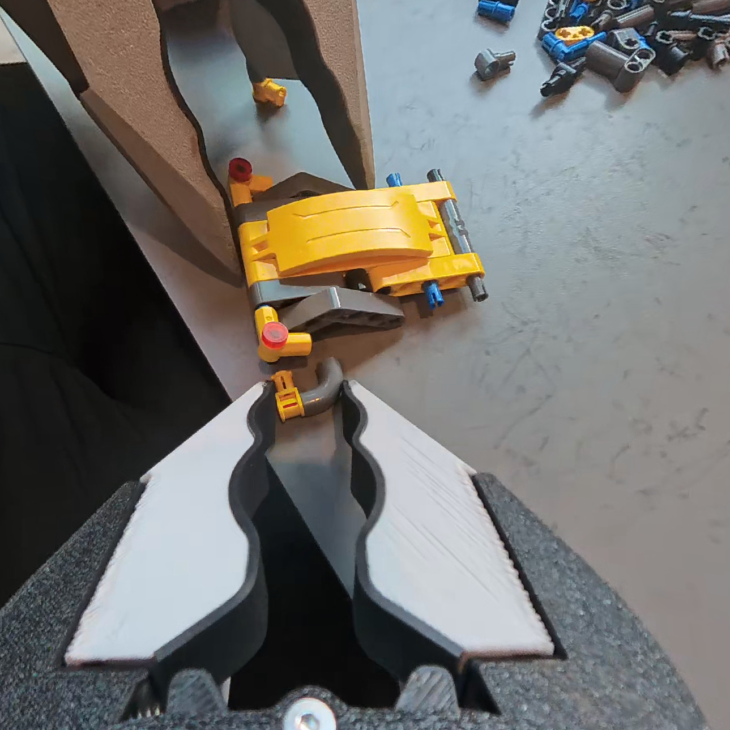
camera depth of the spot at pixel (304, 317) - 14.7 cm
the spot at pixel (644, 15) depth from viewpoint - 22.7 cm
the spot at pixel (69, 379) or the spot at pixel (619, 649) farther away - The spot at pixel (69, 379)
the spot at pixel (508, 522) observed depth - 8.5 cm
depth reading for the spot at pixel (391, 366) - 16.1 cm
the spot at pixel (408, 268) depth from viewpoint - 15.8 cm
